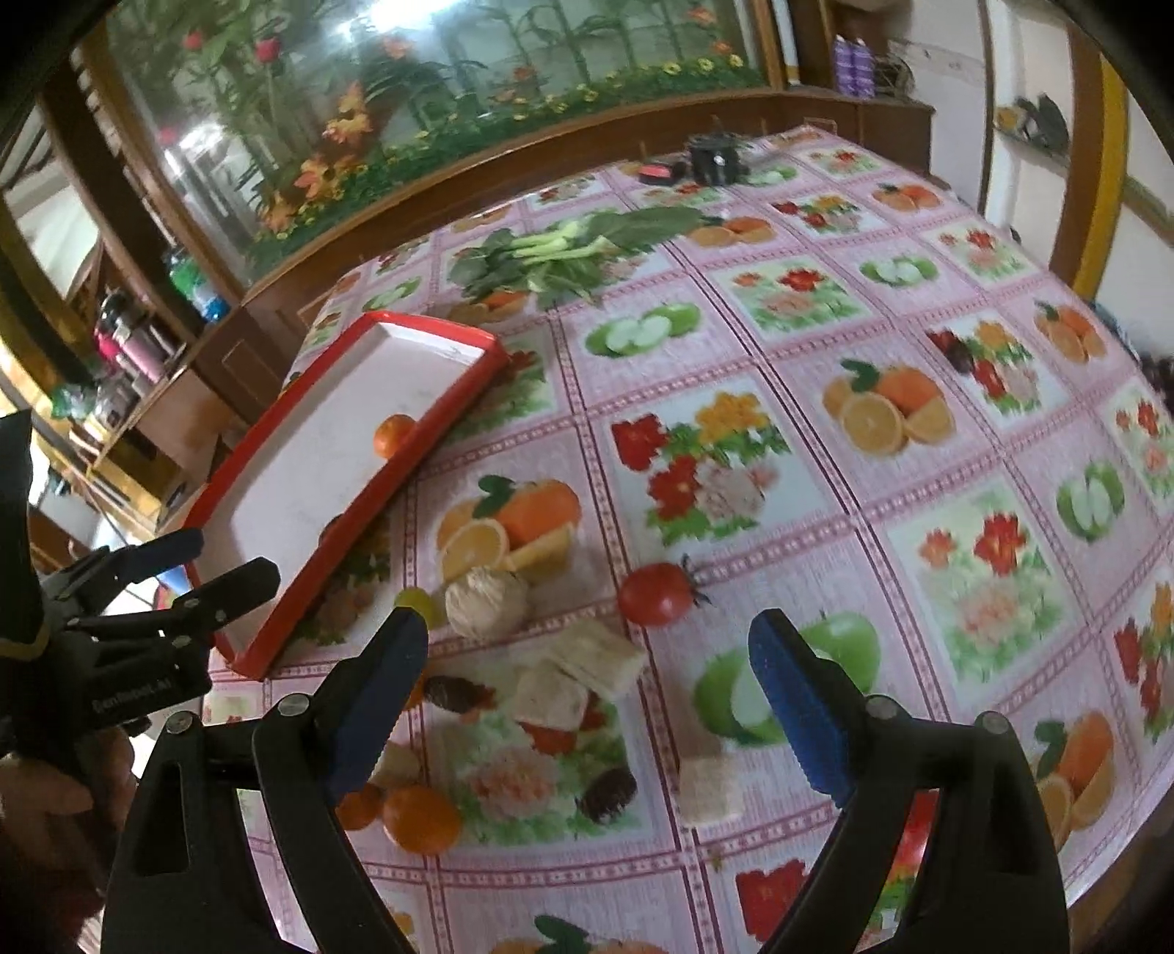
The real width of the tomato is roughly 1.3 inches.
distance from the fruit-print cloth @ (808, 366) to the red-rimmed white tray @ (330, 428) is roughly 14.6 inches
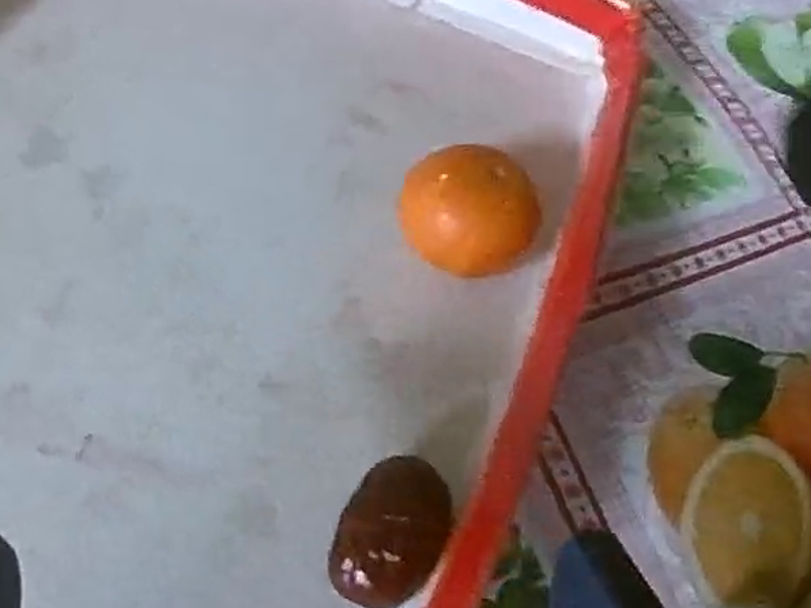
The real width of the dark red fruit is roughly 0.8 inches.
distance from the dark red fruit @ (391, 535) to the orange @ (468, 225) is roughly 2.8 inches
